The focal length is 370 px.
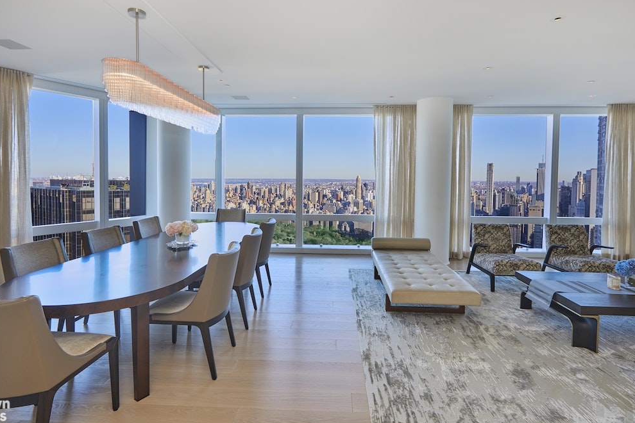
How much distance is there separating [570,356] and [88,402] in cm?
343

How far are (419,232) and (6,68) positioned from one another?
20.1ft

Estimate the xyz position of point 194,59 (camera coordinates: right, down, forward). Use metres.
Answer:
(-1.38, -1.70, 4.18)

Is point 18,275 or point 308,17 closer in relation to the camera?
point 18,275

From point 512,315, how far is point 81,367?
3730mm

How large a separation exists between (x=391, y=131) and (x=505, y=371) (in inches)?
186

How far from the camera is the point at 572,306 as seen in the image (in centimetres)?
309

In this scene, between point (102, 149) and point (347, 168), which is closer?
point (102, 149)

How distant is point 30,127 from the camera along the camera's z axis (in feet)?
16.4

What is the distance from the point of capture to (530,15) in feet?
9.64

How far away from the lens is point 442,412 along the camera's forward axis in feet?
7.22

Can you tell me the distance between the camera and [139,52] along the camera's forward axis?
396 centimetres

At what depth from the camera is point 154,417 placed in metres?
2.13

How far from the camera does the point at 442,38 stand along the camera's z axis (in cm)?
346

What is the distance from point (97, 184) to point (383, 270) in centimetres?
460

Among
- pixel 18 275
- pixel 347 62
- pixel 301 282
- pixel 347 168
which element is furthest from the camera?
pixel 347 168

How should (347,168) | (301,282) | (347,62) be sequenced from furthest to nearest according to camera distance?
(347,168), (301,282), (347,62)

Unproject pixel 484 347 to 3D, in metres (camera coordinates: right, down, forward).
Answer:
(1.37, 1.11, 3.08)

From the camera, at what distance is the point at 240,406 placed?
2.25 m

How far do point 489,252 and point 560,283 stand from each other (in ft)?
5.75

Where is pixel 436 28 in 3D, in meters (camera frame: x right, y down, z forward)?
(1.03, -1.59, 3.23)

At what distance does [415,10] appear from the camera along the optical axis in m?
2.89

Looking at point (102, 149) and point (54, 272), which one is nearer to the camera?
point (54, 272)
